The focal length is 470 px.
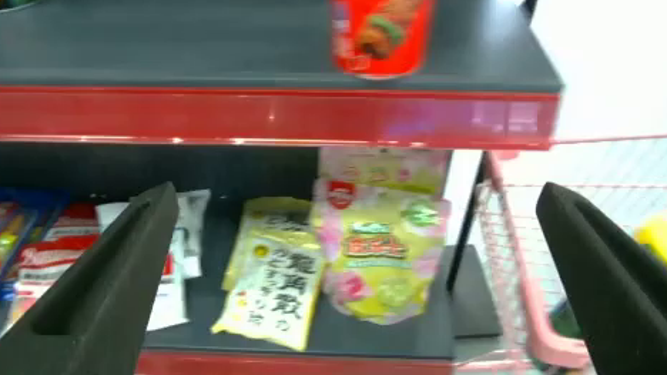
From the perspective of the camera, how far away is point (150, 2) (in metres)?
0.456

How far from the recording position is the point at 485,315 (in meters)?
1.221

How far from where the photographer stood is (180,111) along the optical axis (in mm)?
337

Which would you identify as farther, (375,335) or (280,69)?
(375,335)

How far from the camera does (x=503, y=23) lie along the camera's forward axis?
402mm

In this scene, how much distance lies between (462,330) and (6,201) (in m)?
1.033

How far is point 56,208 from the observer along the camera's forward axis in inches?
31.43

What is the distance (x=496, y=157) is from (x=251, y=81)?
14.99 inches

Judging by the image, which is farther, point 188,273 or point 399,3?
point 188,273

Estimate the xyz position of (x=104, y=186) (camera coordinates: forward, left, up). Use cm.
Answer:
(82.0, 40.9, 0.2)

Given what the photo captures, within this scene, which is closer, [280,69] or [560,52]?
[280,69]

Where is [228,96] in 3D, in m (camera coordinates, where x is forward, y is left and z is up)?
(0.334, 0.075, 0.064)

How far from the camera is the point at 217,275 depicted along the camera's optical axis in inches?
28.07

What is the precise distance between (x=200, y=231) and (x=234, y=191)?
0.313 feet

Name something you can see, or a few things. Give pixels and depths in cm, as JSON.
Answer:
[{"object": "cart", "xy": [536, 310], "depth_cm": 43.3}, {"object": "red can", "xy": [381, 13], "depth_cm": 30.3}]

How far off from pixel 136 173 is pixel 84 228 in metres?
0.126

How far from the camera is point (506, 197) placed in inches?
21.87

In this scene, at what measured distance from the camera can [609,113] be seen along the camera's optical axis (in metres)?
2.124
